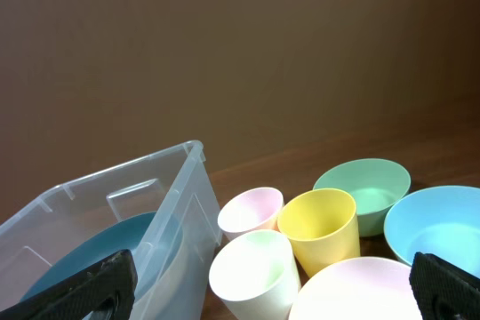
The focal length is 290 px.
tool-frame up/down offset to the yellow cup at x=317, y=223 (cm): 12.6 down
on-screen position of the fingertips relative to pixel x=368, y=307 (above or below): above
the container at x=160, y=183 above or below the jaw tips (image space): above
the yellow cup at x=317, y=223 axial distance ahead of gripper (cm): 18.9
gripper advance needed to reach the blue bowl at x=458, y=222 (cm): 18.2
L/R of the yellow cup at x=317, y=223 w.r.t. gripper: right
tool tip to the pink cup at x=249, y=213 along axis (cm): 22.3
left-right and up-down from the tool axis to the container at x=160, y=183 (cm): 18.2 left, 14.0 down
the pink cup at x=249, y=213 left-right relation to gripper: left
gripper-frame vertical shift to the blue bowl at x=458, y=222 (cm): 11.9 down
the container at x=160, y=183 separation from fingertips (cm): 38.0
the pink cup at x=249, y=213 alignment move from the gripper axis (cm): 4.0 left, 13.7 down
